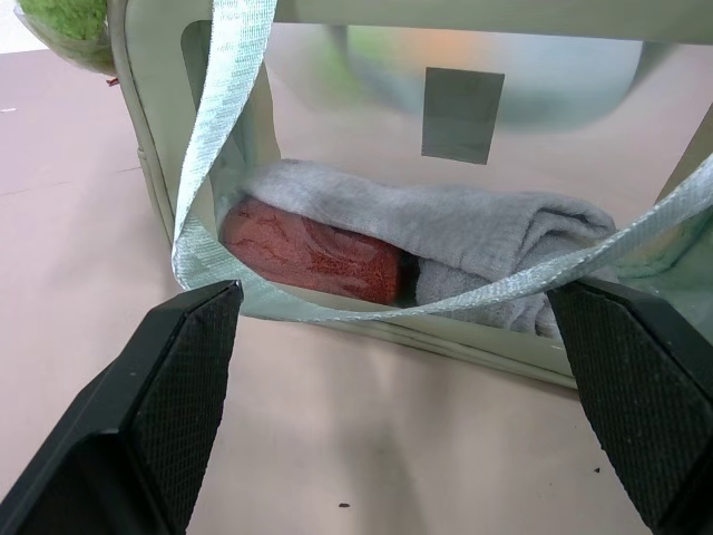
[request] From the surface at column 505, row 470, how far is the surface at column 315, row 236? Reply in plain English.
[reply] Around 11.8 centimeters.
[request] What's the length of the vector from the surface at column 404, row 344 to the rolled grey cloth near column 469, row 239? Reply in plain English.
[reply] Just about 5.4 centimeters.
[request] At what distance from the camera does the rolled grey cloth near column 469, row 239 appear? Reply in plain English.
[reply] About 17.6 centimeters from the camera.
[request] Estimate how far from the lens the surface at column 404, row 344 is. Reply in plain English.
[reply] Looks like 19.4 centimeters.
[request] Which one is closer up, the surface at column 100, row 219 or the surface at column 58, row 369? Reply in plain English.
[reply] The surface at column 58, row 369, by the look of it.
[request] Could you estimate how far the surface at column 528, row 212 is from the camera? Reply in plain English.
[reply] Its depth is about 17.4 centimeters.
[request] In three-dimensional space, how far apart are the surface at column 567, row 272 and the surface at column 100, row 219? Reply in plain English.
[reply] They're about 26.6 centimeters apart.
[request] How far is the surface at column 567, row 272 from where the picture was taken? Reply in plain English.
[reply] The surface at column 567, row 272 sits about 8.7 centimeters away.
